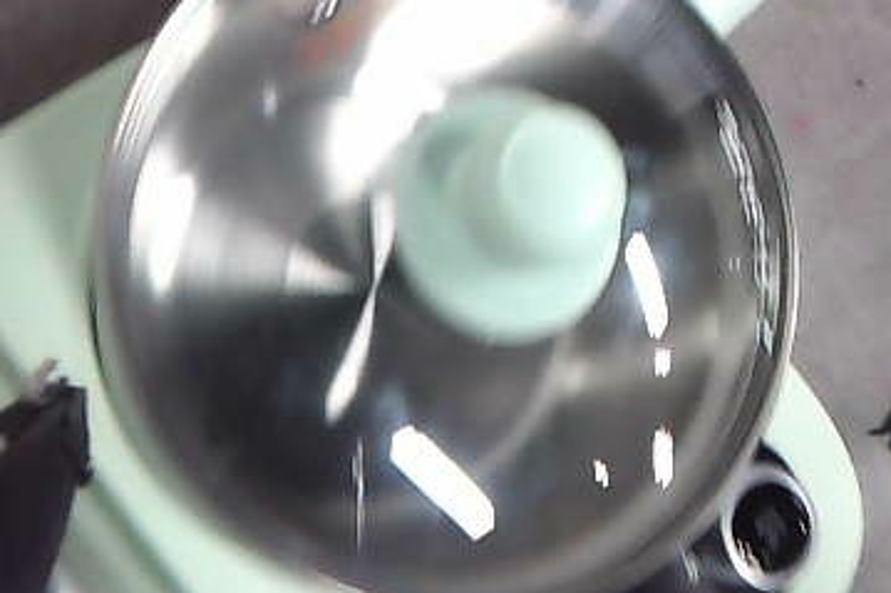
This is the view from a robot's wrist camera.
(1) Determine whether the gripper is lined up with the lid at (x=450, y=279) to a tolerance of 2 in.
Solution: Yes
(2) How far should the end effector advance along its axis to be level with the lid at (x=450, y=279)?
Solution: Roughly 3.5 in
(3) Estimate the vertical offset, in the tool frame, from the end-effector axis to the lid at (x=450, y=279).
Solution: Down 1.2 in
